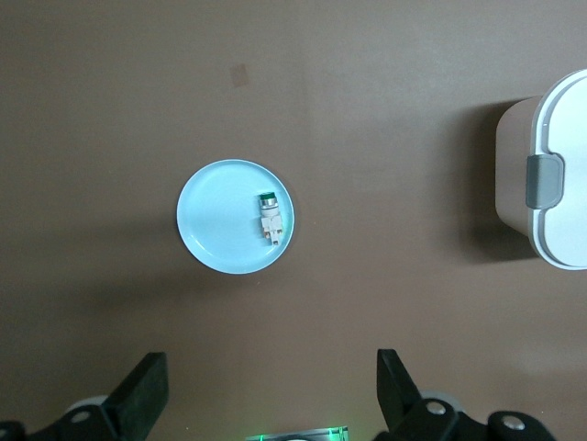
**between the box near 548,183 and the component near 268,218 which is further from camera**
The component.

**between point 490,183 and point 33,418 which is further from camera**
Point 33,418.

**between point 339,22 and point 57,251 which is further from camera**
Point 57,251.

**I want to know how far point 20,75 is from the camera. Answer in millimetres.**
525 mm.

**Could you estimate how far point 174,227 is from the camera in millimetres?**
579 mm.

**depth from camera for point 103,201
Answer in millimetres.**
569 mm.

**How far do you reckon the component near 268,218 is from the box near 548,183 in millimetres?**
364 mm.

